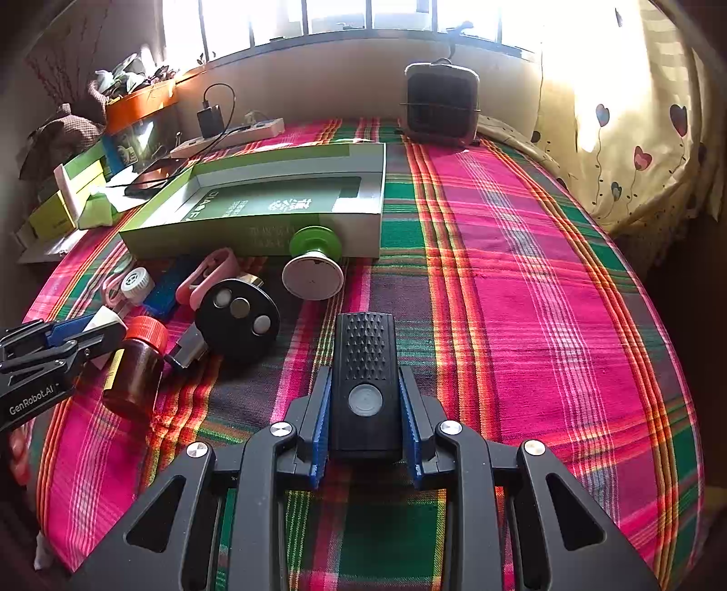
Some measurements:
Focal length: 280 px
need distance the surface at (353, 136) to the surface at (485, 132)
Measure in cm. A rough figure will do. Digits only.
25
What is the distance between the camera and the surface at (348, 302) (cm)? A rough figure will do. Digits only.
16
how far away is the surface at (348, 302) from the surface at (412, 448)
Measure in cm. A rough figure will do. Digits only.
10
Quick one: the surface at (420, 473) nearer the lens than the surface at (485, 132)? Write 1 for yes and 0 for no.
1
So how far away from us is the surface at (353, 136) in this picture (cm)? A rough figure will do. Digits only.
40
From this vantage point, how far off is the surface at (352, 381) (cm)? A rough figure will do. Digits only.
11
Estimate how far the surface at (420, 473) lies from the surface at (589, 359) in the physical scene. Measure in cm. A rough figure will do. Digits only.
14
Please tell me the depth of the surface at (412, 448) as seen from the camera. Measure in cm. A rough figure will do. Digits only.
7
